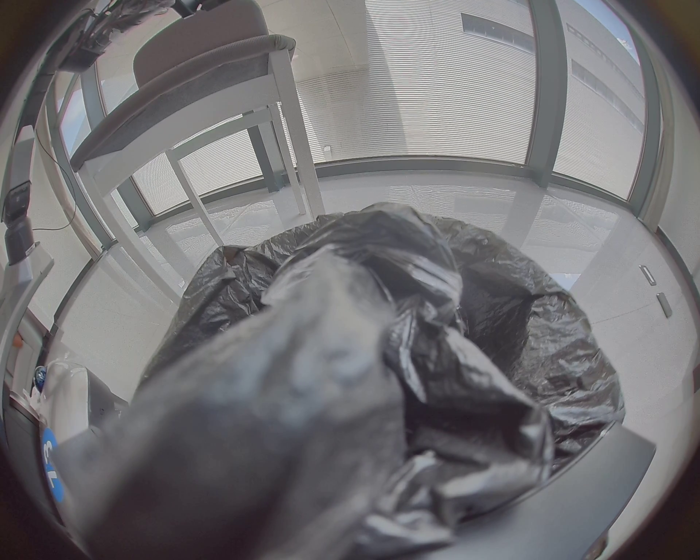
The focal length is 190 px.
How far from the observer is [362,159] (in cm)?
84.5

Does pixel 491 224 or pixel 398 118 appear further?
pixel 398 118

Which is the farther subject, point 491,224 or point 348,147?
point 348,147

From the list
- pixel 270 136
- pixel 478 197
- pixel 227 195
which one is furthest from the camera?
pixel 227 195

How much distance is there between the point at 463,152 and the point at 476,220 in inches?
23.40

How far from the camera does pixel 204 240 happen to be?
67.2 cm

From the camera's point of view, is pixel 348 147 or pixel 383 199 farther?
pixel 348 147

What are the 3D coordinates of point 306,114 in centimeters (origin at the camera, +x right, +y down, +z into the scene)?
(-21.5, -81.1, 72.6)

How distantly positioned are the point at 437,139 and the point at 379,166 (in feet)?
1.126

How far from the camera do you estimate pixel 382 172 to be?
84.1cm

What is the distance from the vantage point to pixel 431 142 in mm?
778

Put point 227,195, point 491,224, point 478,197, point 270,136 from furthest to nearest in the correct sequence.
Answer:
point 227,195 → point 270,136 → point 478,197 → point 491,224

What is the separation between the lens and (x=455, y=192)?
0.647m

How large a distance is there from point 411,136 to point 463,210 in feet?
1.741

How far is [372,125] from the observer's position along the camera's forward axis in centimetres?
75.3

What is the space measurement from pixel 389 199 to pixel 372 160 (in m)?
0.326

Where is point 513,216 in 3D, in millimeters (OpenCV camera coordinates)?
(567, -222, 504)

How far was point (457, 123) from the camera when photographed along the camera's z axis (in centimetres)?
68.6

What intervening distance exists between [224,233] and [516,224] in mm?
1087

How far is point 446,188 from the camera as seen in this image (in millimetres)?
678

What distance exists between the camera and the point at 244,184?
93.2 cm

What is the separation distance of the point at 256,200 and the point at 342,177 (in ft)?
1.478

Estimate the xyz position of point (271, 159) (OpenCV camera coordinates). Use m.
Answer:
(-0.393, -0.606, 0.803)
